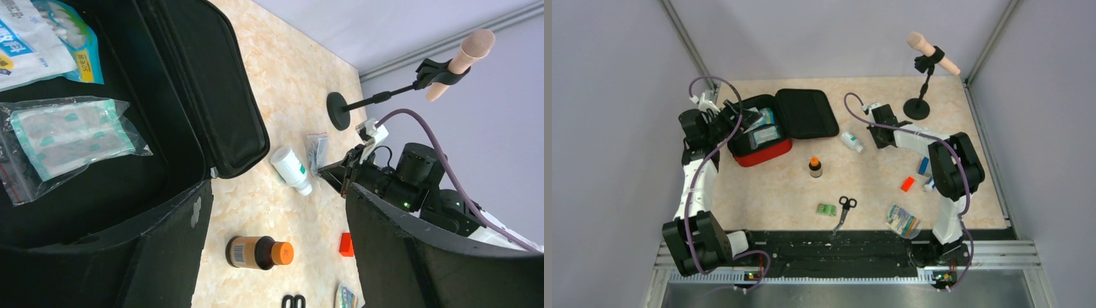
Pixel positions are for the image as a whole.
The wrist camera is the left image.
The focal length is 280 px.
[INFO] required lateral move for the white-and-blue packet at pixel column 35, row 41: left
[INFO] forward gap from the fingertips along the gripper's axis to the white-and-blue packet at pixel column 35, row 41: 14.5 cm
